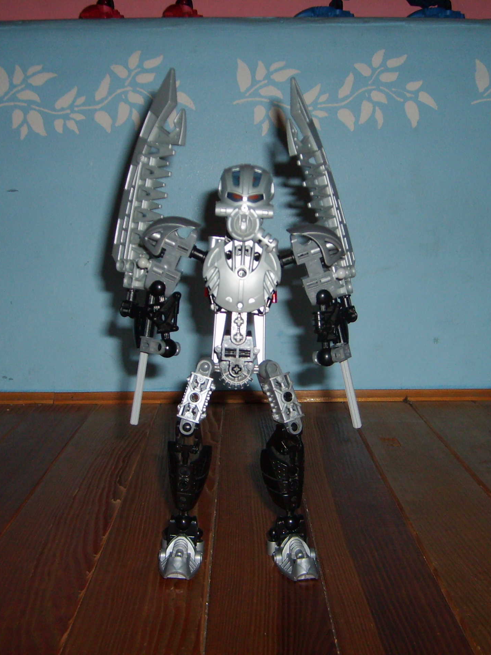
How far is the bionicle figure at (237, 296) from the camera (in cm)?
48.3
